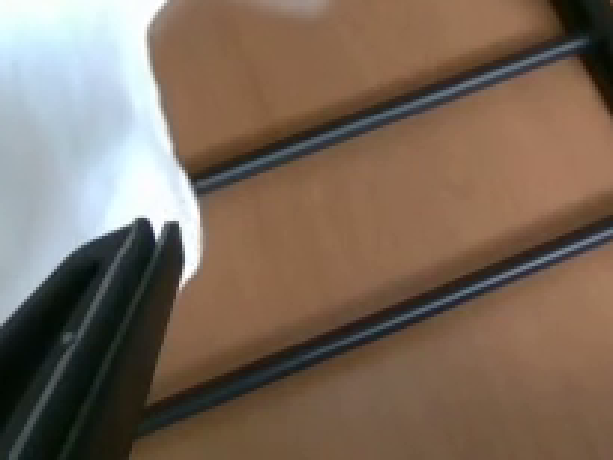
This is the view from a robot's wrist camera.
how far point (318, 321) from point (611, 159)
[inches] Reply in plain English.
Going straight from point (318, 321) to point (611, 159) covers 10.7 inches.

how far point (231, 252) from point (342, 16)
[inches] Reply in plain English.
Going straight from point (231, 252) to point (342, 16) covers 9.4 inches.

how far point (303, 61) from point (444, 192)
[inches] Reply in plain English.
Going straight from point (303, 61) to point (444, 192) covers 6.9 inches.

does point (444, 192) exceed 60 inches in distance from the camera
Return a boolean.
false

